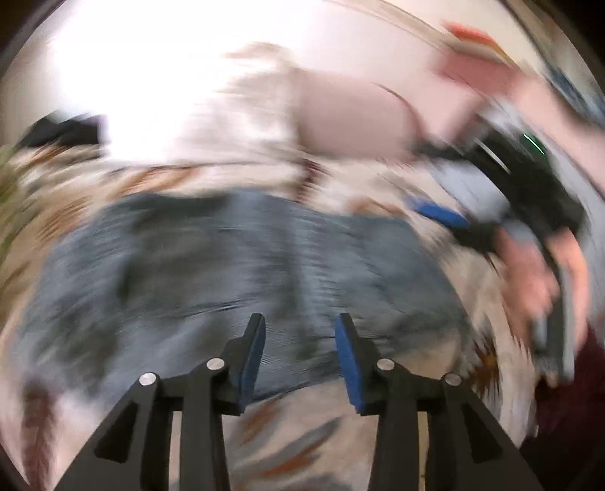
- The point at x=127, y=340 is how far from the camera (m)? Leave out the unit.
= 0.141
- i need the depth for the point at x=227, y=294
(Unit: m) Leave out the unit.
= 0.203
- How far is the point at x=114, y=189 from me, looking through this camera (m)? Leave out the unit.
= 0.295
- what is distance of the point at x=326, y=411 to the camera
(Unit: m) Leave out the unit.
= 0.154
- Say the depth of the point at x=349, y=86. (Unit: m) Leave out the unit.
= 0.480
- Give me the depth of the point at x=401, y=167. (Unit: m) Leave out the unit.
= 0.554
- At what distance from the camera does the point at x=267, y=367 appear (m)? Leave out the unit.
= 0.159
